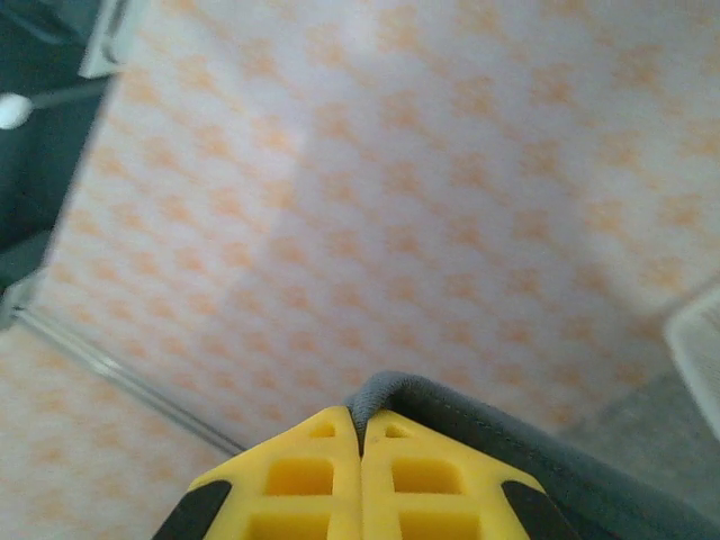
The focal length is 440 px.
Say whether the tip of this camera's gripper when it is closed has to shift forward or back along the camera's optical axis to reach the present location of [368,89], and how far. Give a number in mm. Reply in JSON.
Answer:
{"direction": "forward", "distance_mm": 478}

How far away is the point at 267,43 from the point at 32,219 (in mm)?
3990

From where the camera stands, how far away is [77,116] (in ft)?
10.132

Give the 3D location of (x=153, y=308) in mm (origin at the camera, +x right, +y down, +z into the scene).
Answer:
(-403, 81, 835)

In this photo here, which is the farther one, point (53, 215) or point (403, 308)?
point (53, 215)

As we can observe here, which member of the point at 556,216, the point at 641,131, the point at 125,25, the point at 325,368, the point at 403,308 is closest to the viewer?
the point at 641,131

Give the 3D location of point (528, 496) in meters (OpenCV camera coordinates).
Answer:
(0.023, 0.032, 0.060)

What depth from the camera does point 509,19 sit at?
50.4 centimetres

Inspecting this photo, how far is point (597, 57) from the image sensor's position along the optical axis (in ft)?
1.659

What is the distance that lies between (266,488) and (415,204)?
0.592m

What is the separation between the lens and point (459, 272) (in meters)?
0.679

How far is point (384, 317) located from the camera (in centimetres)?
74.9

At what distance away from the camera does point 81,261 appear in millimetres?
807

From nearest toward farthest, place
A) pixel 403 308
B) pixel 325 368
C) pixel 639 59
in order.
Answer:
1. pixel 639 59
2. pixel 403 308
3. pixel 325 368

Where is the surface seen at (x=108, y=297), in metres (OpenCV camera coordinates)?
(-0.493, 0.060, 0.840)

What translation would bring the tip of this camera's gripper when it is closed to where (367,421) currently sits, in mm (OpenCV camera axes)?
(0, -6, -10)

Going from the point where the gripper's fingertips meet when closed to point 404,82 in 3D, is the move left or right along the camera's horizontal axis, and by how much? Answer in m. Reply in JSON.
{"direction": "right", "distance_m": 0.050}

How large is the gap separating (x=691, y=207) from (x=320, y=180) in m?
0.500

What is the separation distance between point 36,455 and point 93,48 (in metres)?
2.390

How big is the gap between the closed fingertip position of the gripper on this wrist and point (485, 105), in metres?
0.541

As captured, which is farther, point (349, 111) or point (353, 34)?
point (349, 111)

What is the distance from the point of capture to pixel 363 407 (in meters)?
0.089

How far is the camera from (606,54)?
0.503m

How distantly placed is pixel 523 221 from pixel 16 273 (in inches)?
153.89

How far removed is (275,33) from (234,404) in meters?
0.718

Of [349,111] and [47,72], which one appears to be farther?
[47,72]

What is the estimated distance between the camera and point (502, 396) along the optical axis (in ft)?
2.571
